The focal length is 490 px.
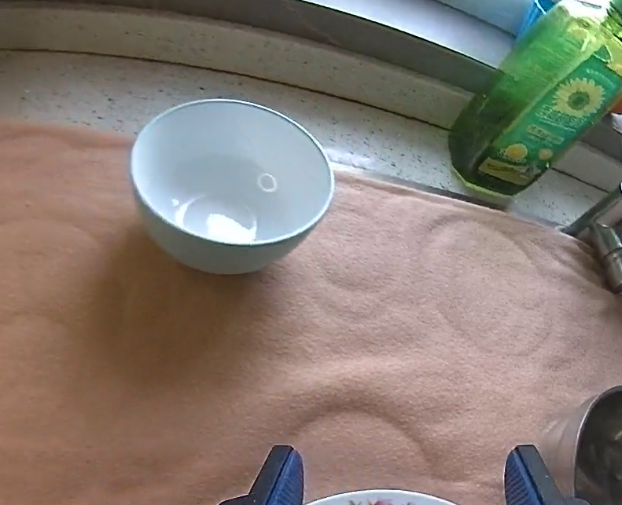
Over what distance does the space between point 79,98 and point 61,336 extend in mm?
232

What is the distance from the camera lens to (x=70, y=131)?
0.997 feet

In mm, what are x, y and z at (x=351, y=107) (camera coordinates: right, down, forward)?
(36, -145, 465)

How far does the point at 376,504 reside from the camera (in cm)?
20.8

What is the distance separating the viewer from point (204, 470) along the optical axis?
8.56 inches

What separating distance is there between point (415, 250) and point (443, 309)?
4.9 centimetres

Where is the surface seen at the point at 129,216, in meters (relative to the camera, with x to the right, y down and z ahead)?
(-0.112, -0.025, 0.283)

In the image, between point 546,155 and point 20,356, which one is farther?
point 546,155

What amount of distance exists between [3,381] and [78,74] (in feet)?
0.94

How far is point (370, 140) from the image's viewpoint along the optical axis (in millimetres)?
446

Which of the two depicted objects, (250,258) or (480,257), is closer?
(250,258)

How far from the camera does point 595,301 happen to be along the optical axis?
377mm

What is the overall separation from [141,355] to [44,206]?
0.383ft

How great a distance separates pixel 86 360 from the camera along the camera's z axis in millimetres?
229

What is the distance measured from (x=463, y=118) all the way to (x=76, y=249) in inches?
14.42

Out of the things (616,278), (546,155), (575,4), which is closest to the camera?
(575,4)

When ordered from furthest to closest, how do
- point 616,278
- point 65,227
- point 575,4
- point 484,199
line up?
point 484,199 > point 616,278 > point 575,4 > point 65,227

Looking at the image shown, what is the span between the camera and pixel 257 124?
28.7cm

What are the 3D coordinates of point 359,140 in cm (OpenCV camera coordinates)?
(4.2, -10.5, 44.2)

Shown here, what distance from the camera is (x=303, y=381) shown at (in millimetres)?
256

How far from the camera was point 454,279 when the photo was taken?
0.34 m

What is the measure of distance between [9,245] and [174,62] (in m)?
0.25

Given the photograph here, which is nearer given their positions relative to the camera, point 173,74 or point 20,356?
point 20,356
